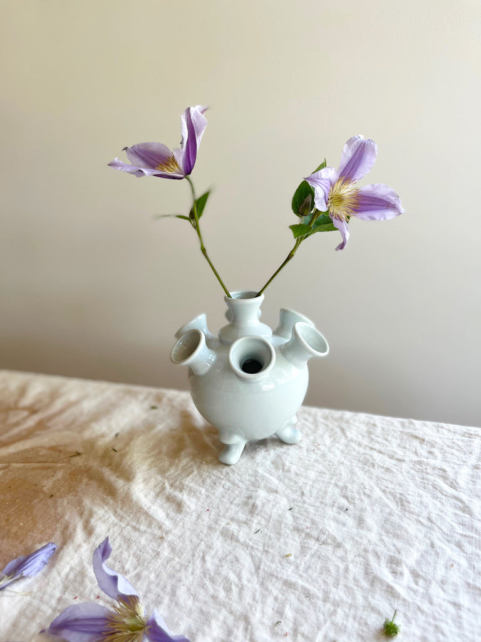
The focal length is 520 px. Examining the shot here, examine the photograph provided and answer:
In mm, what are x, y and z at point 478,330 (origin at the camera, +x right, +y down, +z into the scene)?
(489, 20, 1067)

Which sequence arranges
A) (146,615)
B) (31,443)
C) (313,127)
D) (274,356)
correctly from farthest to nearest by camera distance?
(313,127)
(31,443)
(274,356)
(146,615)

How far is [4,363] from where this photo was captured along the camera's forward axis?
141 centimetres

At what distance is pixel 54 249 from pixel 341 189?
0.81 m

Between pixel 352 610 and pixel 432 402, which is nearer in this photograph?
pixel 352 610

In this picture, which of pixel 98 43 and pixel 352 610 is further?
pixel 98 43

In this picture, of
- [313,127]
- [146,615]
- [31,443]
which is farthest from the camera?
[313,127]

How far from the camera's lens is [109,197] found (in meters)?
1.16

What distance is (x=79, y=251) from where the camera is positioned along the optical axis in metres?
1.22

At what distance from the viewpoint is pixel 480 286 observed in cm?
103

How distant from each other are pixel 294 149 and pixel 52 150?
55 centimetres

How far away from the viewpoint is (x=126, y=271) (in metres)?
1.21

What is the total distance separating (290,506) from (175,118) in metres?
0.79

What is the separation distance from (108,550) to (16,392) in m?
0.58

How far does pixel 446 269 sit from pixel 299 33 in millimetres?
530

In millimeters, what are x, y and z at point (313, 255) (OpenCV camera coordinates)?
(152, -137, 1084)

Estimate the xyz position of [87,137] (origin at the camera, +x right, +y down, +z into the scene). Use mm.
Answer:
(-333, -399, 1129)

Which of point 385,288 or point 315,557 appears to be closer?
point 315,557

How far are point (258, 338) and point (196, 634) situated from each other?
36cm

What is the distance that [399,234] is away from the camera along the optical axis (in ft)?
3.40

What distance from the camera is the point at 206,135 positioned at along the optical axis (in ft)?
3.43

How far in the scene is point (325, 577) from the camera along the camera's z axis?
1.86ft

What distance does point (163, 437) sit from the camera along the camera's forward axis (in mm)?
848
